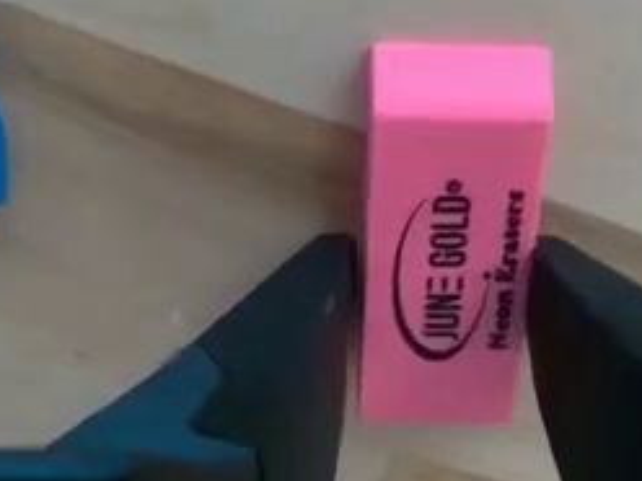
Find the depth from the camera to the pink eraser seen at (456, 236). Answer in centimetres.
~9.4 centimetres
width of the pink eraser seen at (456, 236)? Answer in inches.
~0.8 inches
